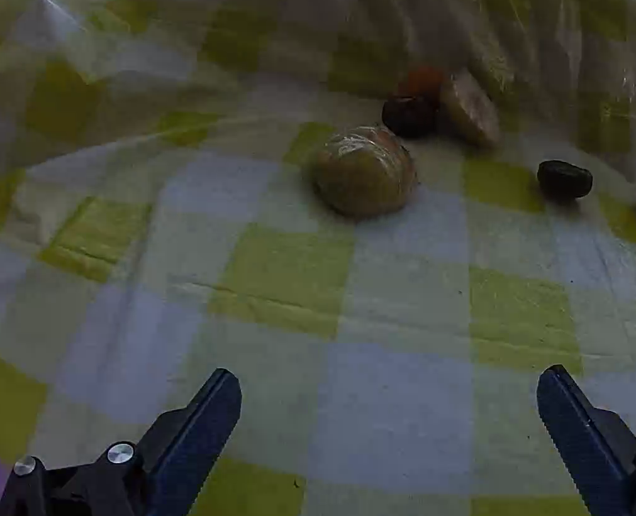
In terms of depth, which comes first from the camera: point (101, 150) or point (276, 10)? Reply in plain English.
That's point (101, 150).
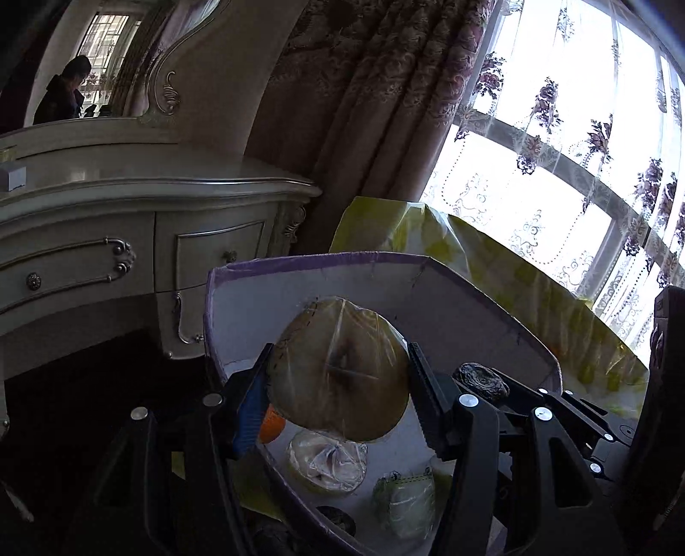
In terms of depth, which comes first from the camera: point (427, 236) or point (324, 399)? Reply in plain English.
That's point (324, 399).
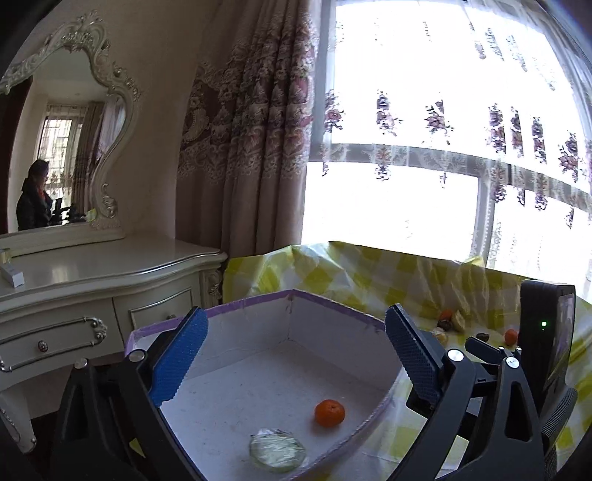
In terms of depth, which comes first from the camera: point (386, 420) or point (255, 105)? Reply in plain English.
That's point (386, 420).
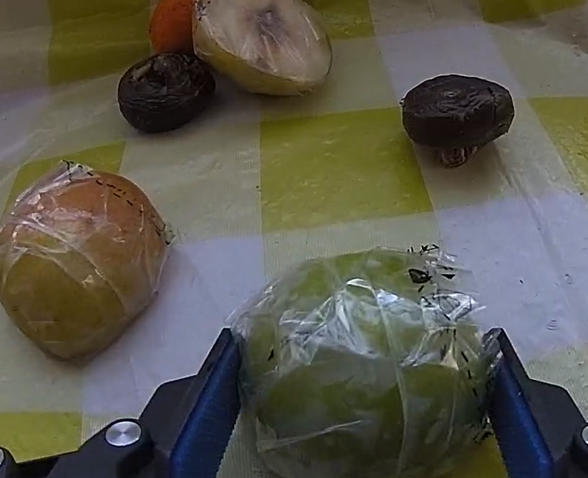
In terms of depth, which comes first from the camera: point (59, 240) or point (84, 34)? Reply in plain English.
That's point (59, 240).
